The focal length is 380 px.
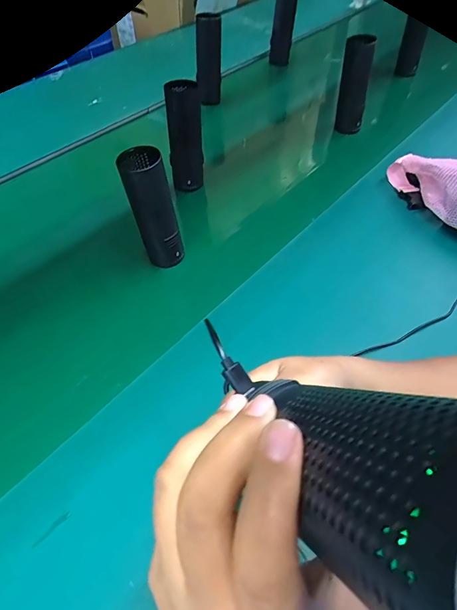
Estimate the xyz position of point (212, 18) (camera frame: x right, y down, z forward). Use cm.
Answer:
(-3.1, -56.6, 74.4)

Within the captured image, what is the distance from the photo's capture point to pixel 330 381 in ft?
0.83

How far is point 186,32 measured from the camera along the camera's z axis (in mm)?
1108

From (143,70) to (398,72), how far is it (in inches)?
25.93

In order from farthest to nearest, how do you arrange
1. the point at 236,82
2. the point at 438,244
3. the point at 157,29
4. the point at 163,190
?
the point at 157,29, the point at 236,82, the point at 438,244, the point at 163,190

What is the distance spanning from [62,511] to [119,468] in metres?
0.06

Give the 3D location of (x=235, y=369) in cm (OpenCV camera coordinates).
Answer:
(0.4, 3.3, 19.3)

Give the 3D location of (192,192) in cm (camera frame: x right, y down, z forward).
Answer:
(-6.4, -20.2, 67.5)

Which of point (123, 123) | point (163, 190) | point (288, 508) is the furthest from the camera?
point (123, 123)

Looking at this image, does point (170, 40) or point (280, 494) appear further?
point (170, 40)

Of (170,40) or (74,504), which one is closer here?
(74,504)

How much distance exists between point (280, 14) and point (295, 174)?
1450mm

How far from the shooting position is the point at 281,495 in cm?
10.2

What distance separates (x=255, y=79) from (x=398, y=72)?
0.37 meters

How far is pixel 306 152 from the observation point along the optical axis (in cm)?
213.8

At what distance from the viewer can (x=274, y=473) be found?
10.5 centimetres

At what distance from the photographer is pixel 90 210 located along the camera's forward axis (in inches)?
26.23

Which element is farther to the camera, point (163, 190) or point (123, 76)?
point (123, 76)

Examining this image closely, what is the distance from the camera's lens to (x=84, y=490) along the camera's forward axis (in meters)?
0.36

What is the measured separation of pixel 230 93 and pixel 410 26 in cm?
47.5

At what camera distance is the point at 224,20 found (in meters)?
1.21

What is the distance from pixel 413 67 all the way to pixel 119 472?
1.07 meters

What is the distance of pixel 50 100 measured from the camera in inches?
34.01
